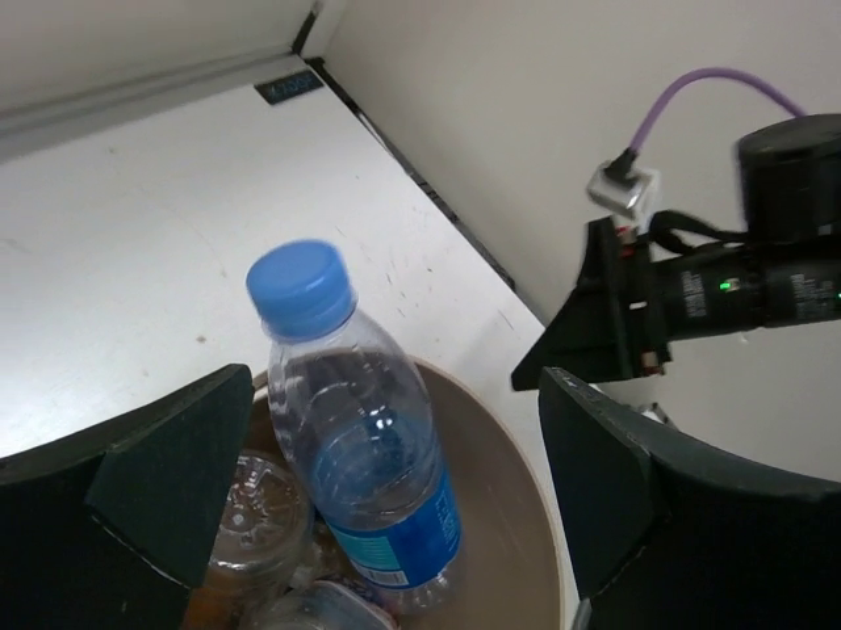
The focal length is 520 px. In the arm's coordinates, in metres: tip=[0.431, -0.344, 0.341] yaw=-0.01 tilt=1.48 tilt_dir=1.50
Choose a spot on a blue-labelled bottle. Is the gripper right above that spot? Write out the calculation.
Blue-labelled bottle: pixel (348, 400)
Spot straight below the gripper: (311, 435)
Offset right in the image ≈ 0.007 m
Offset up in the image ≈ 0.010 m
Image right, in the arm's axes = (cos(yaw), sin(yaw)) = (cos(-0.01), sin(-0.01)) = (1.000, -0.010)
Image up, in the arm's axes = (-sin(yaw), cos(yaw)) = (0.010, 1.000)
Move = offset right × image right + offset up × image up = 0.007 × (1.000, -0.010) + 0.010 × (0.010, 1.000) = (0.007, 0.010) m
Goal = tip + move = (0.431, -0.344) + (0.007, 0.010) = (0.438, -0.334) m
Distance to move = √(0.007² + 0.010²) = 0.012 m
Lined up (within 0.02 m)? 0.012 < 0.02, so yes
